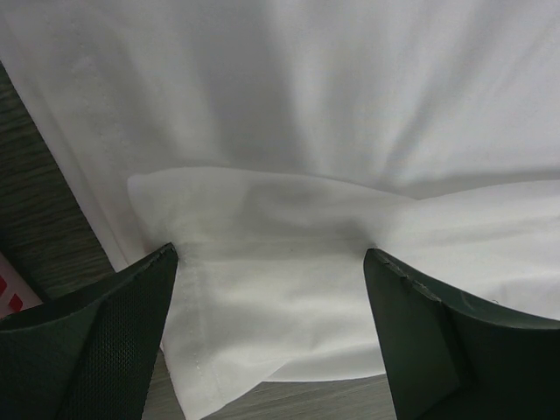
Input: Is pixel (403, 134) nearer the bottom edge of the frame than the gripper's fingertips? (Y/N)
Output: N
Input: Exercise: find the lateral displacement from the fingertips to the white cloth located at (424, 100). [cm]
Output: right 5.7
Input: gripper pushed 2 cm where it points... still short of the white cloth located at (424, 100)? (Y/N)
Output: Y
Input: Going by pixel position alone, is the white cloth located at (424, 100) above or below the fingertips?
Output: above
